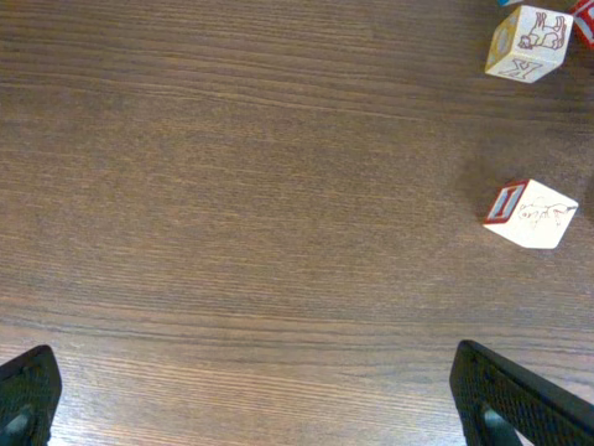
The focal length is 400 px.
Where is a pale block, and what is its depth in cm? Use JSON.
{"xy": [531, 212], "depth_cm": 22.7}
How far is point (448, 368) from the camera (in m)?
0.255
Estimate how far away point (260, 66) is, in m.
0.270
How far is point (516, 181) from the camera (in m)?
0.244
